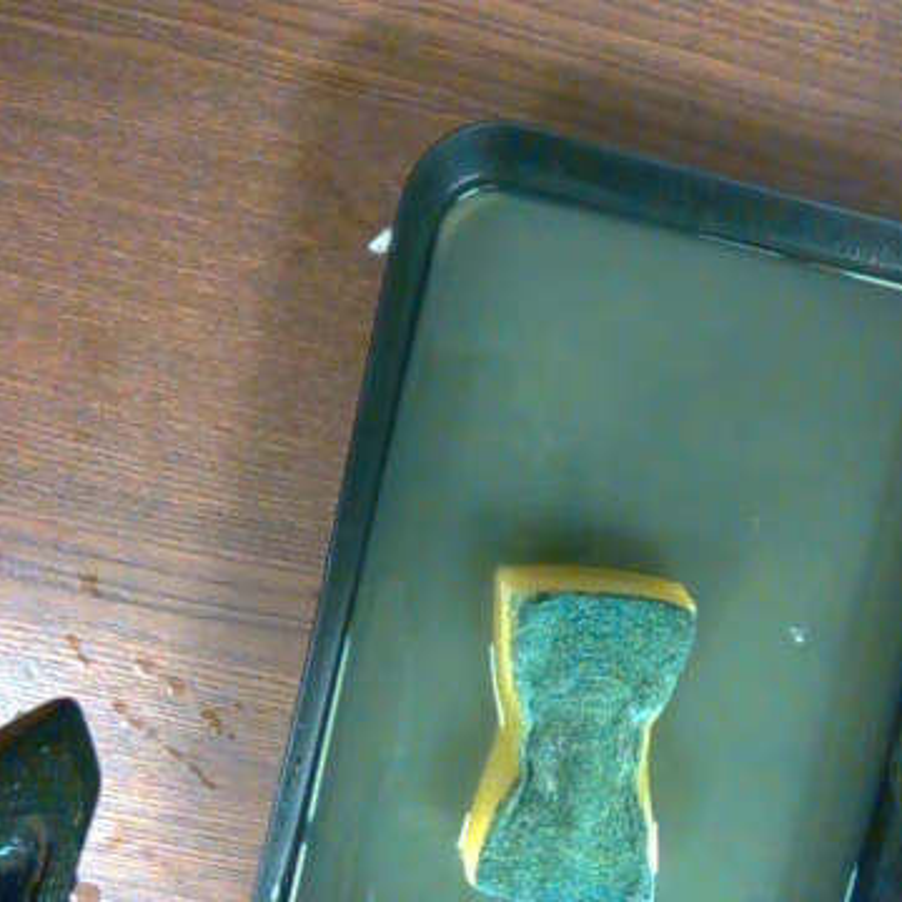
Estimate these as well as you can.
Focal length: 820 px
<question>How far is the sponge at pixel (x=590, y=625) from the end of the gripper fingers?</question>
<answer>5.2 inches</answer>
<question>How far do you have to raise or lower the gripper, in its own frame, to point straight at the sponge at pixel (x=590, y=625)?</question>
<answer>2.7 inches down</answer>
